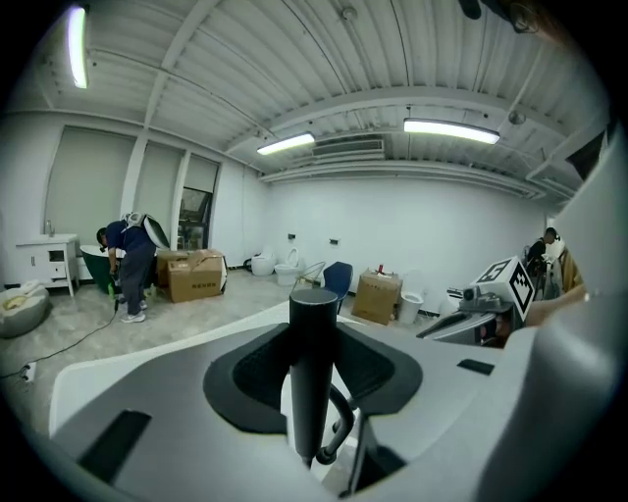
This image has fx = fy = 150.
In camera coordinates, the point at x=360, y=373 has a depth of 0.07 m.
Comparing how far the point at x=312, y=117 and the point at x=183, y=161 are from the camera, the farther is the point at x=183, y=161.
Ranking the point at x=237, y=180 and the point at x=367, y=233 by depth, the farther comes out as the point at x=237, y=180.
